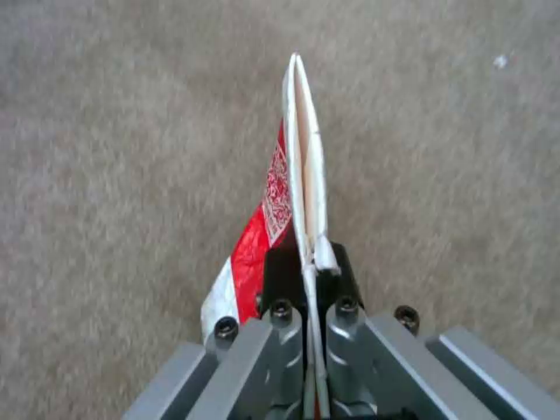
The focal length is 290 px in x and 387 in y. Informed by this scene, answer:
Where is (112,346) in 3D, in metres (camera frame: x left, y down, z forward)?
(0.083, 0.052, 0.143)

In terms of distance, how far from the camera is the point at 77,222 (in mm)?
167

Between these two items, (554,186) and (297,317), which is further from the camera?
(554,186)

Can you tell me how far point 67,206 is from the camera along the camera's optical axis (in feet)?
0.558

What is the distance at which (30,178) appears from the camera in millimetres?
175

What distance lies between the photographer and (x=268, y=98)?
0.713 feet

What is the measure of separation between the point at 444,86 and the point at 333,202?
13.7cm

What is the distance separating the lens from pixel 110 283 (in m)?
0.155

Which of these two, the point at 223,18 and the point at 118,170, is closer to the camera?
the point at 118,170

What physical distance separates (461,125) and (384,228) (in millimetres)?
104

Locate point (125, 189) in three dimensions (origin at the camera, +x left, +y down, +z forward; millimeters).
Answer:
(96, -8, 178)

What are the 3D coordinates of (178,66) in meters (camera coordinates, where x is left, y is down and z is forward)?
(0.079, -0.082, 0.223)

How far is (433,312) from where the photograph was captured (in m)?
0.161

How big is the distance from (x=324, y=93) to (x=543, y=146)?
0.172 metres

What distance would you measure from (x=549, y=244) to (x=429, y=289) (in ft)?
0.302

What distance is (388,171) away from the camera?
199mm

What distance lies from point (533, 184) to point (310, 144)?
191 millimetres

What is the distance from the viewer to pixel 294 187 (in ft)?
0.375

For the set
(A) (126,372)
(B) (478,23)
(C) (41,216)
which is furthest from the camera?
(B) (478,23)

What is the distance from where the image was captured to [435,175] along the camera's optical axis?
0.201m

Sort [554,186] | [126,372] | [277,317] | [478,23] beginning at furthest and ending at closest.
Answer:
[478,23] > [554,186] > [126,372] > [277,317]

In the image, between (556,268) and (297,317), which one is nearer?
(297,317)

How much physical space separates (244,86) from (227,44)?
41 mm
